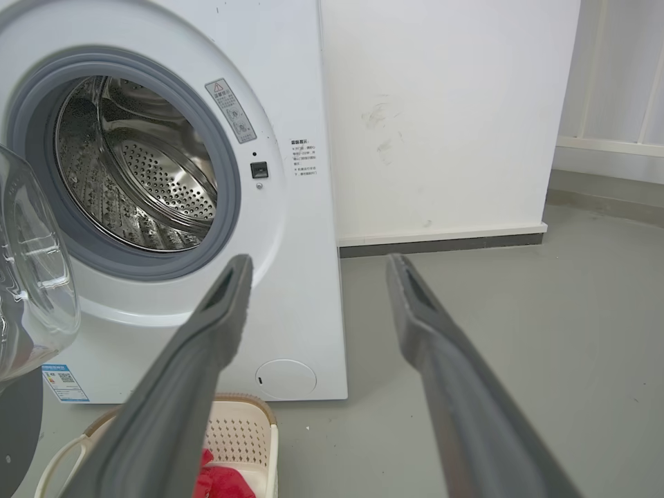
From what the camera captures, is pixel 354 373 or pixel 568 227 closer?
pixel 354 373

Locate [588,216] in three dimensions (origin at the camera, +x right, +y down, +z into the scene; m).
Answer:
(0.972, -0.125, 1.327)

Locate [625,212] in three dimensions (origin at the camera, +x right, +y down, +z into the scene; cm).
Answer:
(110.4, -13.7, 131.0)

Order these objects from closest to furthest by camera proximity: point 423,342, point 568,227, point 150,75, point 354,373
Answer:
point 423,342 → point 150,75 → point 354,373 → point 568,227

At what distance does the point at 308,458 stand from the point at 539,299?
0.720 m

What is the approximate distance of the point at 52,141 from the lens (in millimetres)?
500

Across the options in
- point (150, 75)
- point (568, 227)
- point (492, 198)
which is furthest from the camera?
point (568, 227)

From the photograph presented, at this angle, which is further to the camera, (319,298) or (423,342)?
(319,298)

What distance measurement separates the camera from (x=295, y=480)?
1.861 ft

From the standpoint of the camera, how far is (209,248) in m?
0.521

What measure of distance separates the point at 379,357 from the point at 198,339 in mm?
763

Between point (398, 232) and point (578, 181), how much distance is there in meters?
0.862

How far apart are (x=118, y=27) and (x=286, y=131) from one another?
0.232 metres

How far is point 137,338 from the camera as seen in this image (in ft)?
1.930

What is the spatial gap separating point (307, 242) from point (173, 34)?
0.308 metres

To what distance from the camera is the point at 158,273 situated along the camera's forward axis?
0.543m

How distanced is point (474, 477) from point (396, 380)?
2.394ft

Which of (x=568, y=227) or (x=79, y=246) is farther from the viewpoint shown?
(x=568, y=227)

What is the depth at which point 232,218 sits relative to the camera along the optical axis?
1.640ft

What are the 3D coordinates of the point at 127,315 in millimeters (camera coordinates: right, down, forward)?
(-359, 116, 576)

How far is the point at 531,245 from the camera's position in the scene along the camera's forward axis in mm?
1176

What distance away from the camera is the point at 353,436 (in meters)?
0.632

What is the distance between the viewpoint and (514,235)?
3.797ft
